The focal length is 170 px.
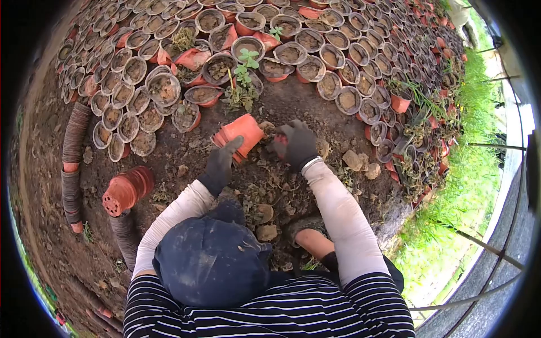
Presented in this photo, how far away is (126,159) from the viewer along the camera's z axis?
17.91 inches

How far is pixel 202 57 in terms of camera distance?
1.262ft

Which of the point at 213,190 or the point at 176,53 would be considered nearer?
the point at 213,190

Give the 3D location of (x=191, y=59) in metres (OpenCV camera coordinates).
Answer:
(-0.224, -0.312, 0.359)

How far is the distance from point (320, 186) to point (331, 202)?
0.042 m

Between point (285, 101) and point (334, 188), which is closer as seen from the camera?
point (334, 188)

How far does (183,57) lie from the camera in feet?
1.149

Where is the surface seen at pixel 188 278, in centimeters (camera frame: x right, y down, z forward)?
(-8.8, 10.8, 13.9)

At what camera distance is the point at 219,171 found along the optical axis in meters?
0.338

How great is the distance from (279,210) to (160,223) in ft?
1.262

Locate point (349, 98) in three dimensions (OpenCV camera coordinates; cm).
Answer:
(27.0, -26.9, 53.6)

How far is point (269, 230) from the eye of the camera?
57.1 cm

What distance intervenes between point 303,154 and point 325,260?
1.192 ft

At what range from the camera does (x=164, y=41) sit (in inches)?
13.76

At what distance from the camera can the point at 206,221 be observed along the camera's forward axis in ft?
0.652

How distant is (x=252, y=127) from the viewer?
0.373 m

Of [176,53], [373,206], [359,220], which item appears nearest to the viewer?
[359,220]

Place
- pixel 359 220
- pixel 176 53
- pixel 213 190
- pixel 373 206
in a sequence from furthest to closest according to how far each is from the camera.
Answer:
pixel 373 206
pixel 176 53
pixel 213 190
pixel 359 220

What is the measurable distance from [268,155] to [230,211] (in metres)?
0.264

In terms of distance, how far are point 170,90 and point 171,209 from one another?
0.331 meters

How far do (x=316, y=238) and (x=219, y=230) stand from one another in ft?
1.381

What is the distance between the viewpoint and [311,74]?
492 mm

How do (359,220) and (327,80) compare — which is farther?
(327,80)
